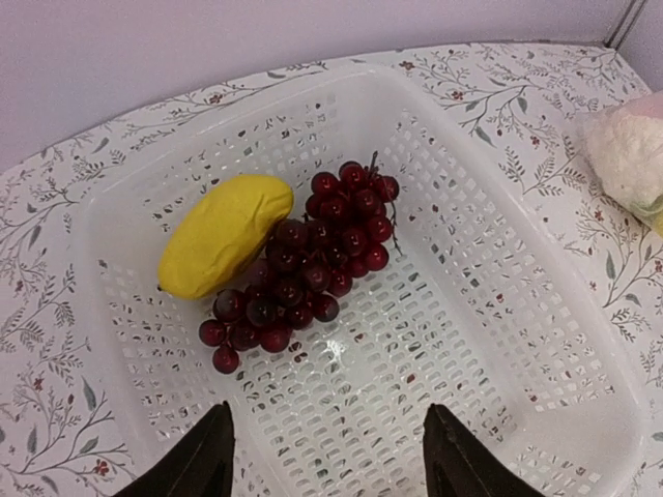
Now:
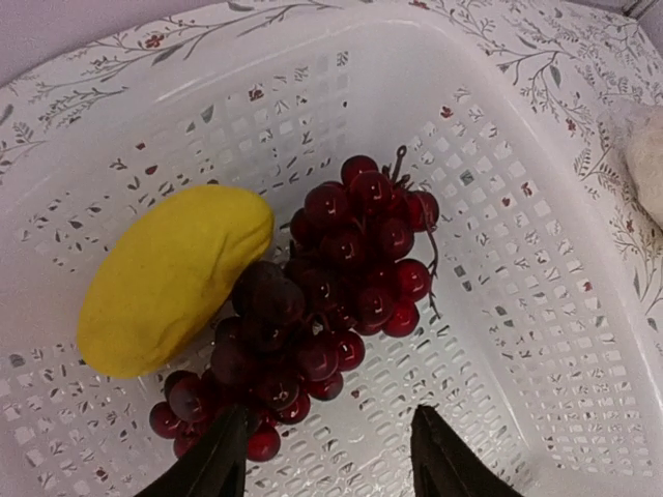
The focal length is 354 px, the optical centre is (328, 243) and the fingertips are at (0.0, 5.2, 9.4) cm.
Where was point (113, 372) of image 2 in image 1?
[181, 287]
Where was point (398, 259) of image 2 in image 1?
[370, 215]
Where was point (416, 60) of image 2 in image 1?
[379, 97]
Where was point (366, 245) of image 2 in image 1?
[350, 210]
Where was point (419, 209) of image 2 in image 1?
[385, 187]
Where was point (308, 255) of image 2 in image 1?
[314, 218]
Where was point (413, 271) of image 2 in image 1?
[379, 220]
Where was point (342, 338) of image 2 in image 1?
[335, 270]
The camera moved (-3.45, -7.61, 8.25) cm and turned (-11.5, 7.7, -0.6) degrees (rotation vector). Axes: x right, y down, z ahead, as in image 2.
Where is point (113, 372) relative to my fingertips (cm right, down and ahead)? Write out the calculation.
Same point in image 1: (181, 287)
Lens distortion: too large to triangulate
Depth by eye ≈ 14.0 cm
Right of the camera ≈ -10.3 cm
Down from the camera ≈ 6.1 cm
From the fingertips = (right, down, depth) − fingertips = (-10.3, 6.1, 14.0) − (0.0, 5.2, 9.4) = (-10.3, 0.9, 4.6) cm
Would the fingertips close on that exact spot? no
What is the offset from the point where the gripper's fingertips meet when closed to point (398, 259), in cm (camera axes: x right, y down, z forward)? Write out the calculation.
Same point in image 1: (370, 215)
Lens distortion: small
Corrected for the turn = (370, 215) rotated by (11.5, -7.7, 0.6) degrees = (323, 142)
Shift in y = 142 − 259 = -117 px
Pixels from centre = 142 − 243 = -101 px
Depth = (focal length × move down − pixels from centre × move ahead) / shift = (354 × (-7.61) − (-101) × 8.25) / (-117) = (-2693.94 − (-833.25)) / (-117) = -1860.69 / (-117) = 15.9 cm
Right of the camera = (x − centre x) × depth / focal length = (398 − 328) × 15.9 / 354 = 3.1 cm
Down from the camera = (y − centre y) × depth / focal length = (259 − 243) × 15.9 / 354 = 0.7 cm
From the fingertips = (right, down, depth) − fingertips = (3.1, 0.7, 15.9) − (0.0, 5.2, 9.4) = (3.1, -4.5, 6.5) cm
Would the fingertips close on that exact spot? no
